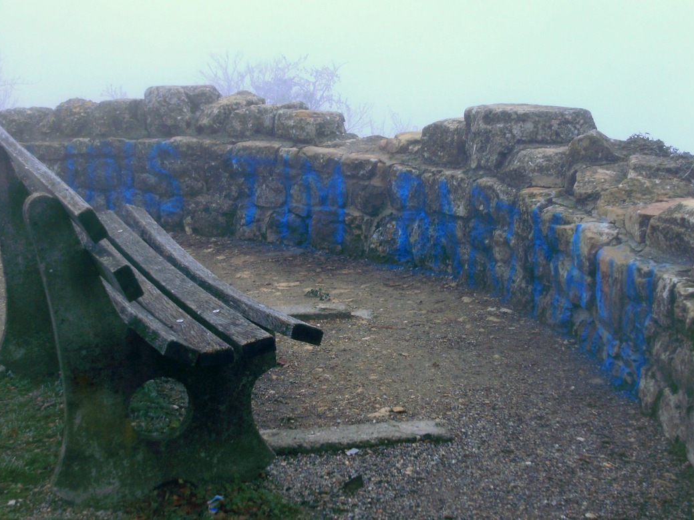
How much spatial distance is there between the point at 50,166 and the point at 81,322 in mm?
4956

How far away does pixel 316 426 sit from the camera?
2591mm

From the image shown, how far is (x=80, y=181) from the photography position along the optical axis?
20.5 feet

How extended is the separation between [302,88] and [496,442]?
2399 cm

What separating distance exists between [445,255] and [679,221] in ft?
7.04

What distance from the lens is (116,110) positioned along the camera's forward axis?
20.7 feet

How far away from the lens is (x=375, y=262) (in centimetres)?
509

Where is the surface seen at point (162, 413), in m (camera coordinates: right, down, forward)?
(-0.71, 0.59, 2.57)

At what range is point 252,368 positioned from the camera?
2137 millimetres

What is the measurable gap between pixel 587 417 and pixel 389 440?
84cm

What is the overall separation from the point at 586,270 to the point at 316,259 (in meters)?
2.55

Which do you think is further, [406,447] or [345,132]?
[345,132]

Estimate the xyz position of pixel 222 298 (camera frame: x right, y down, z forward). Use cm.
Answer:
(-50, 15, 266)

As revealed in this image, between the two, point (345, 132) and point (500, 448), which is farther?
point (345, 132)

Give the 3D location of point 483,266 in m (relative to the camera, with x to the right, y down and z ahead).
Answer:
(0.89, 0.04, 4.34)

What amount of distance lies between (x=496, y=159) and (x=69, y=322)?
119 inches

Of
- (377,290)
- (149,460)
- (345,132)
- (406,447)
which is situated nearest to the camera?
(149,460)

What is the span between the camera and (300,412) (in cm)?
274

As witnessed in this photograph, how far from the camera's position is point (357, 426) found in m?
2.53

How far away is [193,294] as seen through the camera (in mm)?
2542

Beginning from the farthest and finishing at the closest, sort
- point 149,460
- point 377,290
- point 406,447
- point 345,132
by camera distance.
1. point 345,132
2. point 377,290
3. point 406,447
4. point 149,460

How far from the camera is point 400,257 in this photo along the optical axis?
4958mm

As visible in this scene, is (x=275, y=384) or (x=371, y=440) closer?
(x=371, y=440)
